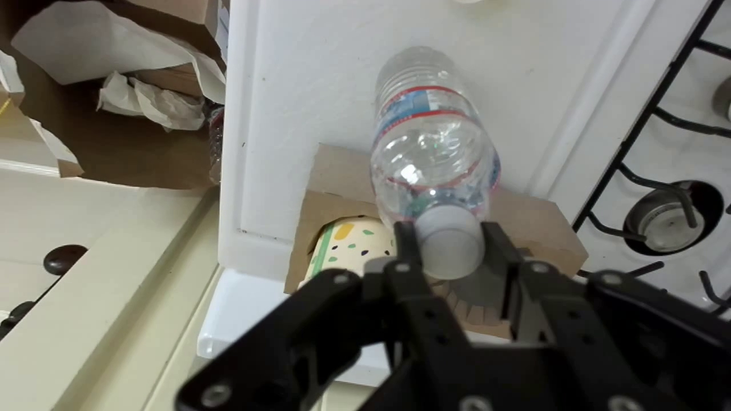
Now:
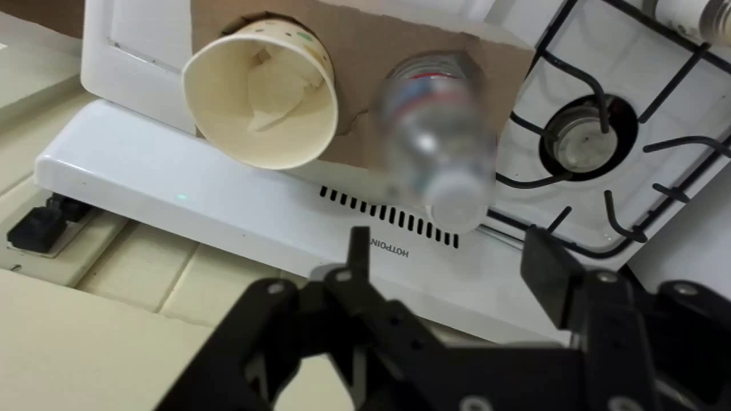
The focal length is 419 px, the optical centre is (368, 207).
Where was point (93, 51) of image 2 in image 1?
[227, 238]
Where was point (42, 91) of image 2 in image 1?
[169, 245]
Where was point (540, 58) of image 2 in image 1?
[616, 171]
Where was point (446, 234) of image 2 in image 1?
hidden
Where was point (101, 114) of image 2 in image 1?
[236, 282]
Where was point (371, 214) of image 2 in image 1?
hidden
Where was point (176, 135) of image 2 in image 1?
hidden
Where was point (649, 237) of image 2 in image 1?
out of view
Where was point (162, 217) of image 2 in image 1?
hidden
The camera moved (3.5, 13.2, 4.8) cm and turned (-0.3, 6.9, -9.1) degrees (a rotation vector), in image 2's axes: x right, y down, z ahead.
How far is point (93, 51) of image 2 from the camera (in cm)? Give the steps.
Same point in image 1: (227, 238)
Lens distortion: small
Corrected for the turn = (227, 238) rotated by (0.3, -6.9, 9.1) degrees = (165, 209)
Parallax in y = 209 - 51 = 158 px
Pixels from centre = 209 - 207 = 2 px
Depth = (focal length · move down - pixels from centre · move ahead) / parallax = (419 · 13.2 - 2 · 4.8) / 158 = (5530.8 - 9.6) / 158 = 5521.2 / 158 = 34.9 cm
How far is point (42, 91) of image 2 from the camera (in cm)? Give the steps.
Same point in image 1: (169, 245)
Lens distortion: small
Corrected for the turn = (169, 245) rotated by (0.3, -6.9, 9.1) degrees = (100, 207)
Parallax in y = 207 - 91 = 116 px
Pixels from centre = 207 - 207 = 0 px
Depth = (focal length · move down - pixels from centre · move ahead) / parallax = (419 · 13.2 - 0 · 4.8) / 116 = (5530.8 - 0) / 116 = 5530.8 / 116 = 47.7 cm
